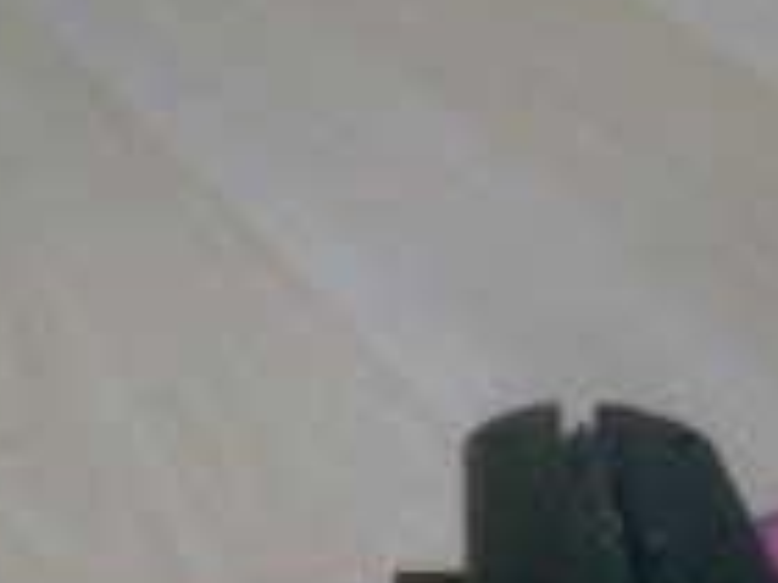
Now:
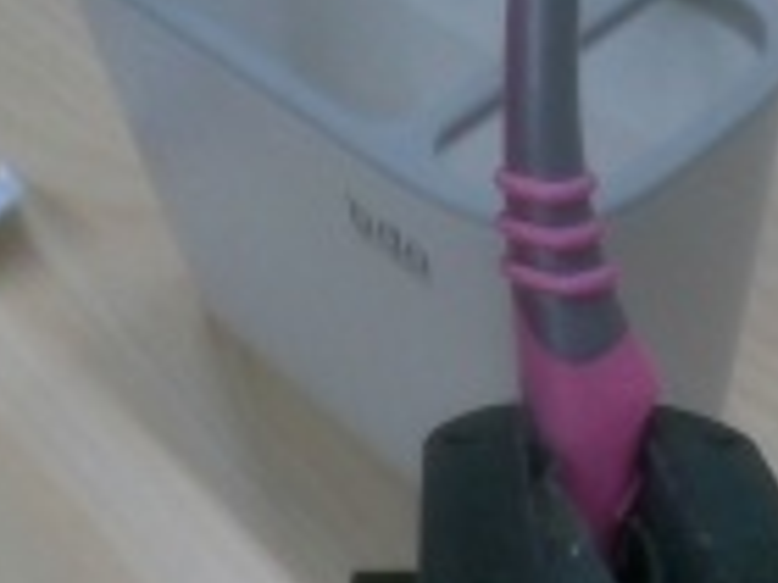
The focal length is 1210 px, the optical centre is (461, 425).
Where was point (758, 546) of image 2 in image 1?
on the gripper
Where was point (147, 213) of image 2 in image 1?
out of view
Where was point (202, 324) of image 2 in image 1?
out of view
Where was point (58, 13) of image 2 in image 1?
out of view
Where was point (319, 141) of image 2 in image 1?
out of view
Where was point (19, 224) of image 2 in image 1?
out of view
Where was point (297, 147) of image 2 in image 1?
out of view
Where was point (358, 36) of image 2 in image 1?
out of view
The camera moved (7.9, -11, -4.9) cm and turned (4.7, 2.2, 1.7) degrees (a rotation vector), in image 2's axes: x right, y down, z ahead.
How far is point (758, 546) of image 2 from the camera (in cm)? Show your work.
Match in image 1: it moves with the camera, so can't triangulate
Depth by eye ≈ 8.2 cm
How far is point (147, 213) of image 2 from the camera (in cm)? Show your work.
Match in image 1: out of view, so can't triangulate
Depth by eye ≈ 35.2 cm
